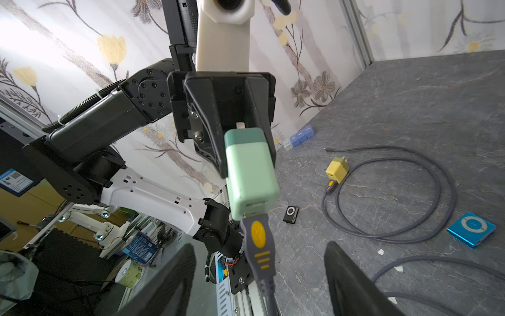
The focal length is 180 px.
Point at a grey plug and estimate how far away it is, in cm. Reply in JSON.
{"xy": [258, 240], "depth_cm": 10.3}
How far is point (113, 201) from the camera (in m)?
0.34
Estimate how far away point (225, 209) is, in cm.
44.6
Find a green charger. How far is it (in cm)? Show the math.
Location: (250, 175)
Opposite edges: (227, 176), (274, 168)
Size in the image = √((274 − 227)² + (176 − 168)²) = 48 px
Real size ≈ 2.8 cm
Depth = focal length × real size ÷ size in the image = 180 × 2.8 ÷ 48 = 10.5 cm
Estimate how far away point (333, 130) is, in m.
0.57
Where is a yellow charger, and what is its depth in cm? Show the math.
Location: (337, 170)
Opposite edges: (331, 179), (344, 159)
Size in the image = √((344 − 331)² + (179 − 159)²) = 24 px
Real size ≈ 5.3 cm
Depth = focal length × real size ÷ size in the image = 180 × 5.3 ÷ 24 = 39.8 cm
